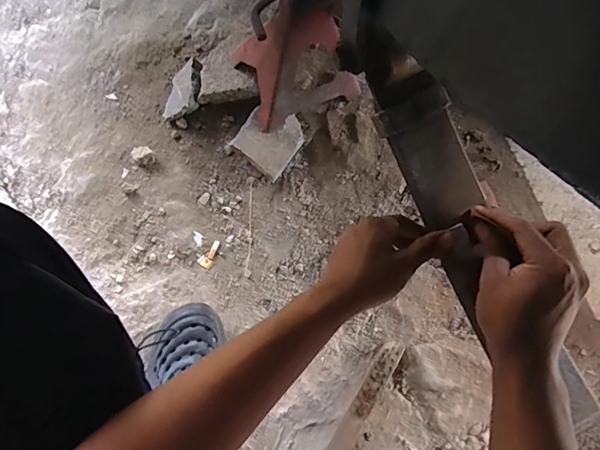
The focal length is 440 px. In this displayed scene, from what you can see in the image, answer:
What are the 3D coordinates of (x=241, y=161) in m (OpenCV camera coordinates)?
(-0.101, -0.110, 0.753)

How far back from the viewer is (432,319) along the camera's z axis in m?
0.67

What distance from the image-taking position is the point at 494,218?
39.5 centimetres

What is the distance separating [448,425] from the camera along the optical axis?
0.64 m

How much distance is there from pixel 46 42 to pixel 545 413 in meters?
0.95

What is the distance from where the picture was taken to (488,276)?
1.261ft

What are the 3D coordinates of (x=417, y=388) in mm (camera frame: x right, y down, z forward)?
(170, 235, 644)

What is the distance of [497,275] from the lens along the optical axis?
1.239 feet

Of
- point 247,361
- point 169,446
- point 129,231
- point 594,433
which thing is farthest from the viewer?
point 129,231

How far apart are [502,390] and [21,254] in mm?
370

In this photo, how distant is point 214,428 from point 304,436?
0.36 metres

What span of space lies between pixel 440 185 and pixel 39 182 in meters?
0.67

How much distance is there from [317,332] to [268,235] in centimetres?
36.4

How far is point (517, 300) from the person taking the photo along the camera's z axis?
36.0cm

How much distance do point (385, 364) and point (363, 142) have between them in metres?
0.35

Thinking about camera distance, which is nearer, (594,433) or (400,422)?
(594,433)

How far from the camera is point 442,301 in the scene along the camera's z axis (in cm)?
67.0

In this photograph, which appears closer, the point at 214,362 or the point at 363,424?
the point at 214,362

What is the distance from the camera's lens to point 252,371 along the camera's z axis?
33.9 cm

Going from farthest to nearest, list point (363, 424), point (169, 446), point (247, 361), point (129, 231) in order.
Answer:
point (129, 231), point (363, 424), point (247, 361), point (169, 446)

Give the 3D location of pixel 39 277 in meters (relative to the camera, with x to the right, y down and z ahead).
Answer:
(-0.180, 0.036, 0.303)

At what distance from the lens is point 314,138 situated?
2.434 feet

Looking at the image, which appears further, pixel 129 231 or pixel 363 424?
pixel 129 231
